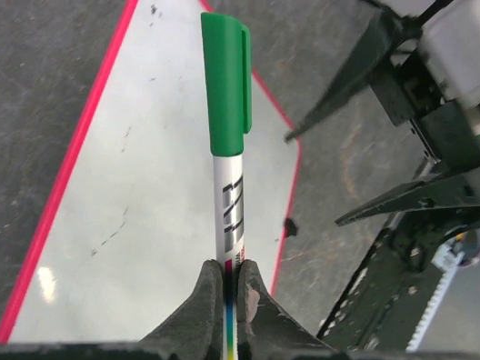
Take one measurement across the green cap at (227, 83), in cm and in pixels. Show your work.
Actual size ~ 1.3 cm
Opposite edges: (206, 85), (250, 82)
Size in pixels = sqrt((250 - 206)**2 + (85 - 82)**2) = 44 px
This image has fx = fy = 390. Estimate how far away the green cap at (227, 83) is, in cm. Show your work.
Distance from the camera = focal length * actual size / size in pixels = 390 * 1.3 / 44 = 11.5 cm
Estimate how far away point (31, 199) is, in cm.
42.5
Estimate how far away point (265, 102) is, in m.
0.43
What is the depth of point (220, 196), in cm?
13.1
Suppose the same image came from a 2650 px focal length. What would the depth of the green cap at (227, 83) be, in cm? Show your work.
Distance from the camera = focal length * actual size / size in pixels = 2650 * 1.3 / 44 = 78.3 cm
